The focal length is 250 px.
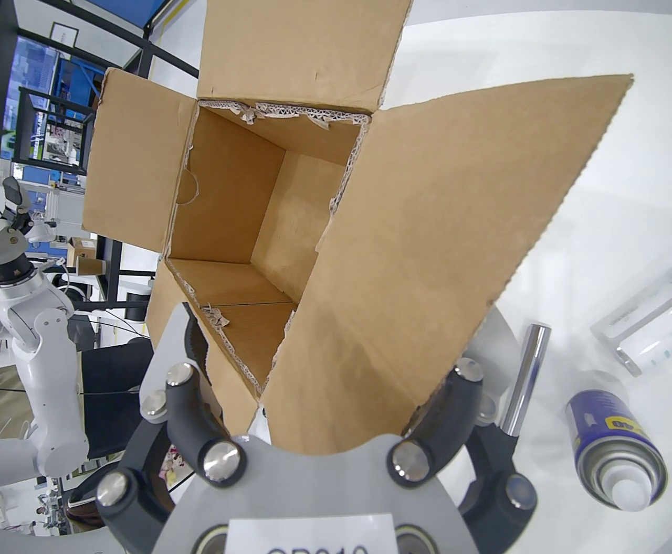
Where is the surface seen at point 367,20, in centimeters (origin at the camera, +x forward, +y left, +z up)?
(14.4, -2.5, 16.4)

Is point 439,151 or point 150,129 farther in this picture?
point 150,129

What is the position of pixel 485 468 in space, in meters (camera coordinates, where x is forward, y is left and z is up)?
(0.074, -0.048, -0.057)

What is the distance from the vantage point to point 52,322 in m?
0.434

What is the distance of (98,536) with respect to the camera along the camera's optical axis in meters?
0.368

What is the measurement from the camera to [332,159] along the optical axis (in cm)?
35.1

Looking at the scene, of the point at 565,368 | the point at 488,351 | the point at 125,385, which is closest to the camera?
the point at 488,351

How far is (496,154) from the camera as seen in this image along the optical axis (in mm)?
79

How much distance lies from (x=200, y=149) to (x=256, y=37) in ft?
0.595

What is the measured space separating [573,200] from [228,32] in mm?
382

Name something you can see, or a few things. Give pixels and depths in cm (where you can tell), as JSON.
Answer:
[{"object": "clear package", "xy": [639, 330]}, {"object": "shiny metal rod", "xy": [525, 377], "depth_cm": 22.0}, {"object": "blue spray can", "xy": [611, 461]}]

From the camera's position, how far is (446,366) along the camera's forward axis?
88 millimetres

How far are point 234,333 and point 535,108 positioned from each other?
0.293m

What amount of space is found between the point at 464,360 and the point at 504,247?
4.0 centimetres

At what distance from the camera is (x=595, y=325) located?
0.630ft

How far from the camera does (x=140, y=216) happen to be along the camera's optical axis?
368 mm

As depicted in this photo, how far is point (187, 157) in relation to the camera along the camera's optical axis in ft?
1.146

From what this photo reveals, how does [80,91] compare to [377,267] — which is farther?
[80,91]
